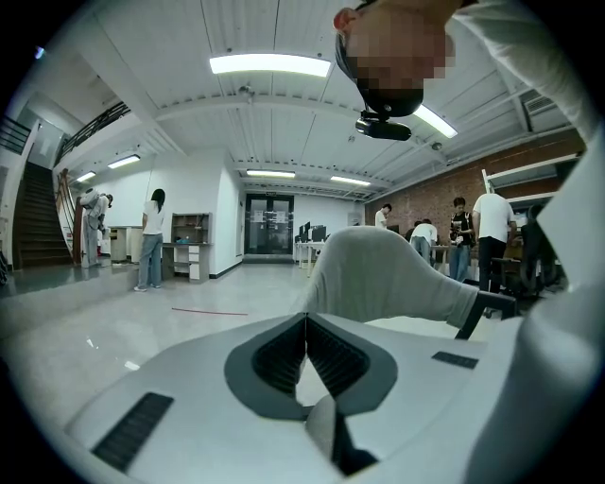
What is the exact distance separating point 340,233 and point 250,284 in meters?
2.449

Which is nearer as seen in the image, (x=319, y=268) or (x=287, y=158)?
(x=319, y=268)

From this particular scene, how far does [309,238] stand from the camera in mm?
3216

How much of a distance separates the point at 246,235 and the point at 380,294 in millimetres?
4563

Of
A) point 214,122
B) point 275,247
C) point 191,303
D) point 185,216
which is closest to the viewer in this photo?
point 191,303

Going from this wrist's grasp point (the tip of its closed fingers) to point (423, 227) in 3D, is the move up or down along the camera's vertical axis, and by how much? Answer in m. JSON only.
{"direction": "up", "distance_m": 0.318}

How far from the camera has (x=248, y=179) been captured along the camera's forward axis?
3999 mm

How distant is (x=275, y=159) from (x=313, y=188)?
166.7 centimetres

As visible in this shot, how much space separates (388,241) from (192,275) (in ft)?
9.265

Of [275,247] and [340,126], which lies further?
[275,247]

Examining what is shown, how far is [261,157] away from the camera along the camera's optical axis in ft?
10.348

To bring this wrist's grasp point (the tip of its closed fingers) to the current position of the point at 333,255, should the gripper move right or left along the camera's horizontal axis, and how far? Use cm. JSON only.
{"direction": "right", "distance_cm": 7.0}

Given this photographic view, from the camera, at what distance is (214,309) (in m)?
1.366

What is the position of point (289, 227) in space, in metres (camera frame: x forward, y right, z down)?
(4.681, -0.374, -0.517)

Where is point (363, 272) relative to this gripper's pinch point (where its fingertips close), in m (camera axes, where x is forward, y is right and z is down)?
(0.246, 0.158, 0.026)

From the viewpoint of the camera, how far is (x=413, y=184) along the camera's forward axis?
317.2cm

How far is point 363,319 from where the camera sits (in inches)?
13.05

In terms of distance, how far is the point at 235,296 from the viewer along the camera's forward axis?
5.981 ft

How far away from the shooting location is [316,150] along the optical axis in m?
2.897

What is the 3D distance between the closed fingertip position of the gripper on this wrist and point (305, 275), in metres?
3.269

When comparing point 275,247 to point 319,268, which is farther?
point 275,247

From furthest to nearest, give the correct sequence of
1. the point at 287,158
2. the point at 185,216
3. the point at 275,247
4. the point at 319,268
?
the point at 275,247, the point at 287,158, the point at 185,216, the point at 319,268

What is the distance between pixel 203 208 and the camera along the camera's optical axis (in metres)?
2.504

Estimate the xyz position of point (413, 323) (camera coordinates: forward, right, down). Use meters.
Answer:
(0.985, 1.024, 0.738)

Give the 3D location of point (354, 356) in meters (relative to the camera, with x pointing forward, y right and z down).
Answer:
(0.073, 0.034, 0.072)

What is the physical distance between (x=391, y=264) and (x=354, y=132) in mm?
2947

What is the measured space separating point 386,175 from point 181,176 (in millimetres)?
5238
